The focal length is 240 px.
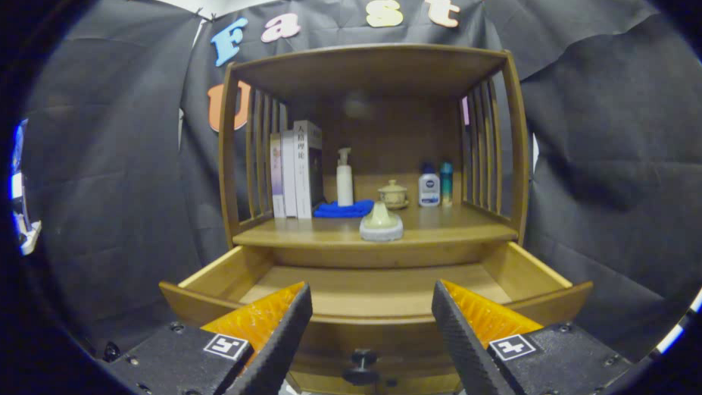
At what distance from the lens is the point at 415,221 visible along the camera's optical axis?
0.53 metres

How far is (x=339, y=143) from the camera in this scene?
2.400 feet

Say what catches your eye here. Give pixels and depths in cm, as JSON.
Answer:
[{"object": "blue cloth", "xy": [337, 211], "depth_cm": 61.0}, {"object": "lidded cup", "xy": [393, 193], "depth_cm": 65.6}, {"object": "open drawer", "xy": [370, 290], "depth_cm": 43.7}, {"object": "pump bottle", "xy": [344, 177], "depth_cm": 69.8}, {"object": "countertop", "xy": [310, 234], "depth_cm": 46.2}, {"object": "pale brush", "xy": [382, 222], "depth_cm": 40.4}]

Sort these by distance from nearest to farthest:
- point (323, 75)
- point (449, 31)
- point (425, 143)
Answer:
point (323, 75) < point (425, 143) < point (449, 31)

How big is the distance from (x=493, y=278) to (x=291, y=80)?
2.193ft

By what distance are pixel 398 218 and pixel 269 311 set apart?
0.36m

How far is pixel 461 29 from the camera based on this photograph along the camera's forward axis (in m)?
0.91

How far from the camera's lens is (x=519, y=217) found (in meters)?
0.35

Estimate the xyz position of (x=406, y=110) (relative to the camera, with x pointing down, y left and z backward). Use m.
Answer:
(-0.305, -0.164, -0.688)

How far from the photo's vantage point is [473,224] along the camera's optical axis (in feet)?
1.51

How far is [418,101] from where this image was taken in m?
0.68

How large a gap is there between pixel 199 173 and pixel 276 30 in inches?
38.34

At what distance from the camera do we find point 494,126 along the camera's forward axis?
16.97 inches

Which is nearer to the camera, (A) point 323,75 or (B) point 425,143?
(A) point 323,75

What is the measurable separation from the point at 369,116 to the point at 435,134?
209 millimetres

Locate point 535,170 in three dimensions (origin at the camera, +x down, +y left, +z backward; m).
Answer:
(-0.138, -0.841, -0.875)

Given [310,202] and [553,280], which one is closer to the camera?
[553,280]

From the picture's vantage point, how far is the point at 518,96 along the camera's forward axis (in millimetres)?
312
